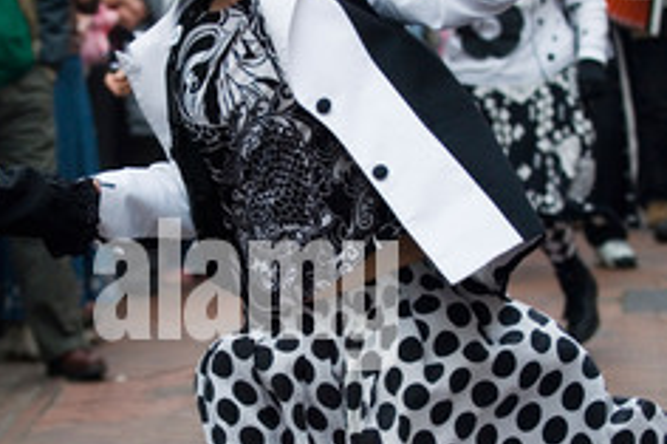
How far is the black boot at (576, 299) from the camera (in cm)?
1018.8
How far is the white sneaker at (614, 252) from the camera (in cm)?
1248.4
